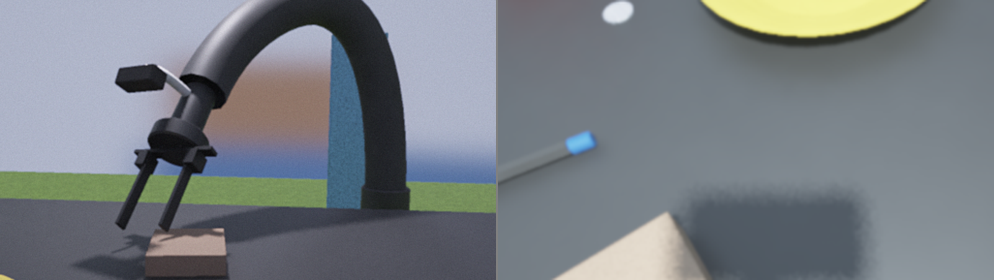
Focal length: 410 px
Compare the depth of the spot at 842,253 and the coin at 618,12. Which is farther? coin at 618,12
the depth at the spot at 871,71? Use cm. 26.3
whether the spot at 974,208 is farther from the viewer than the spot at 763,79 no
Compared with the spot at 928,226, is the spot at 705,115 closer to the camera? no
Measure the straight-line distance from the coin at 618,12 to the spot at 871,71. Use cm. 20.1
